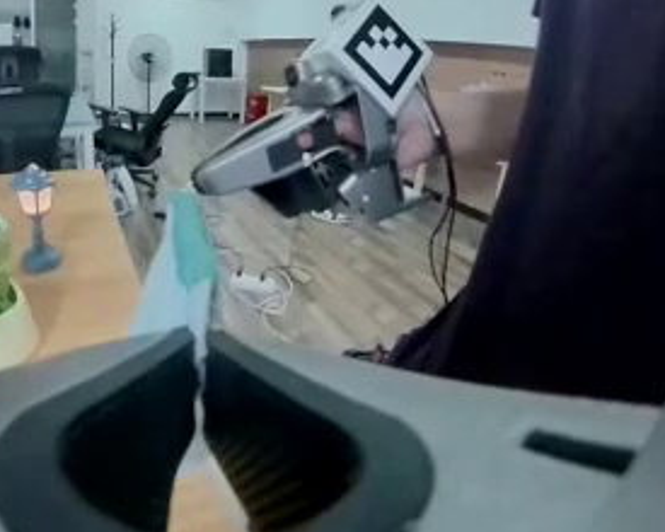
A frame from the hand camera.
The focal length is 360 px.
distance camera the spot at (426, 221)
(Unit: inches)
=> 124.0 in
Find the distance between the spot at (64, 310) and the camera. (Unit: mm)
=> 468 mm
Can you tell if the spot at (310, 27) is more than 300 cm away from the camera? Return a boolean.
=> true
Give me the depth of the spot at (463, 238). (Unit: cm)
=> 297.0 cm
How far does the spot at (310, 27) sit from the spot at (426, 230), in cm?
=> 288.3 cm
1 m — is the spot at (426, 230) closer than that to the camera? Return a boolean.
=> false
